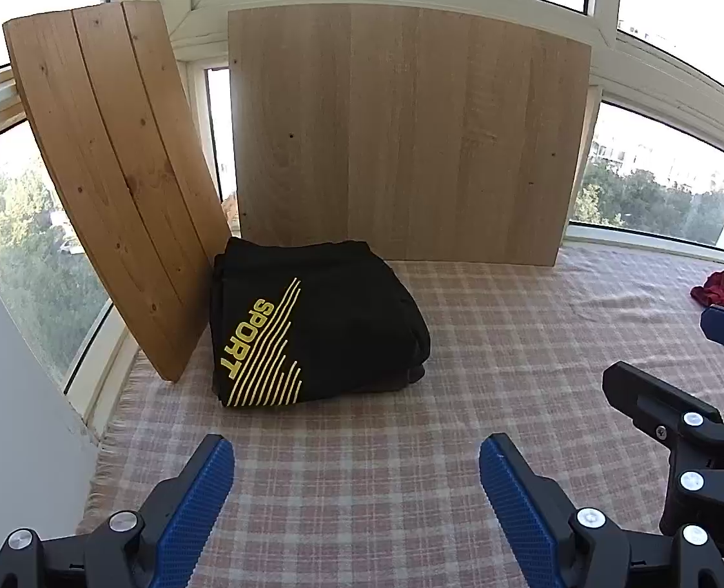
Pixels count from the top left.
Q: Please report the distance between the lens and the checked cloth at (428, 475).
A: Around 31.9 cm.
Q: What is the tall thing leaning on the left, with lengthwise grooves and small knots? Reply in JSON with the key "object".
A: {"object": "wooden board"}
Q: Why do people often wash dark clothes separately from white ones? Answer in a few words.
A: So the dye doesn't stain the whites
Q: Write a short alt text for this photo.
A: Robot gripper facing folded clothing and wooden boards by windows
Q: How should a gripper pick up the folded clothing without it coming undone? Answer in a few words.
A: Grip all the layers together and lift slowly
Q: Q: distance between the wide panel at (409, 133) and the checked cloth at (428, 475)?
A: Around 40.4 cm.
